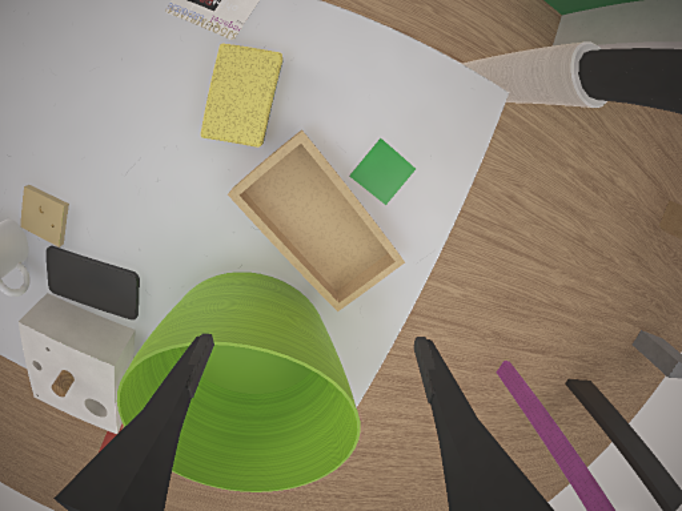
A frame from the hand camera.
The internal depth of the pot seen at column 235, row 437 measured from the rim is 0.15 m.
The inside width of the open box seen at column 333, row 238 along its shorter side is 0.08 m.
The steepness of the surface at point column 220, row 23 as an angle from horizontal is 0 deg.
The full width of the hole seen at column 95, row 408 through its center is 0.04 m.
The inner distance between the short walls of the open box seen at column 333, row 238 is 0.16 m.
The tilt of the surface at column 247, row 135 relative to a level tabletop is 0 deg.
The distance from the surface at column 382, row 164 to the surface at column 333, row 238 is 0.10 m.
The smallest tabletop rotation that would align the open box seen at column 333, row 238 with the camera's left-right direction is 53 deg.
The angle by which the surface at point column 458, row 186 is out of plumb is 90 deg.
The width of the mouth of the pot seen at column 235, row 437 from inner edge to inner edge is 0.23 m.
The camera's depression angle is 65 deg.
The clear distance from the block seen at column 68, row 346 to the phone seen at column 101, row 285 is 0.01 m.
